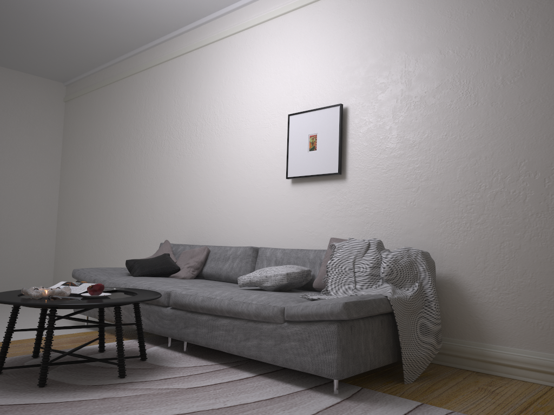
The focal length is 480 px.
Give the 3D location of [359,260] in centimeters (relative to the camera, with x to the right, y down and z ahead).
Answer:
(41, 34, 311)

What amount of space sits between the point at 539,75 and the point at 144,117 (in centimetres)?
452

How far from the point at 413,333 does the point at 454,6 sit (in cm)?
226

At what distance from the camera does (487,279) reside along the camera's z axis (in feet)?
10.0

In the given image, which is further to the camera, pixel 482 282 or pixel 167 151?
pixel 167 151

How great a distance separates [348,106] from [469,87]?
994mm

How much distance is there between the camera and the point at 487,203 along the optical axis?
309 cm

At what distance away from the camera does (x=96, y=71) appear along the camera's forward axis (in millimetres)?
6823

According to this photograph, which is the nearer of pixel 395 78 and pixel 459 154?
pixel 459 154

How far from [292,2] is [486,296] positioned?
303 cm

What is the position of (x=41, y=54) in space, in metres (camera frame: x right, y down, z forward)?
(-3.39, -2.05, 6.37)

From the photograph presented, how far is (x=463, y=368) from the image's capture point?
3.10 metres

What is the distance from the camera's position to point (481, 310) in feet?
10.1

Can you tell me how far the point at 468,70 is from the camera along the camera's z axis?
10.7 feet

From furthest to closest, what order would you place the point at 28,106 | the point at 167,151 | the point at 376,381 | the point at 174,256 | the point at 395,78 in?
the point at 28,106 → the point at 167,151 → the point at 174,256 → the point at 395,78 → the point at 376,381

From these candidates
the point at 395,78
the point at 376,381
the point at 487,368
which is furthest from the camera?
the point at 395,78

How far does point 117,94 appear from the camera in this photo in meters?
6.44

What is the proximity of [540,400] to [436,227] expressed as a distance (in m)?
1.22

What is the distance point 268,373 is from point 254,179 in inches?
84.7

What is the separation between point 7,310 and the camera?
16.6 ft

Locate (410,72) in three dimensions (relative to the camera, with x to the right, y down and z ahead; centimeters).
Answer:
(85, -100, 354)

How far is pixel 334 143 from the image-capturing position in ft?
12.7

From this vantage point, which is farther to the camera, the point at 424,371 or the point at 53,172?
the point at 53,172
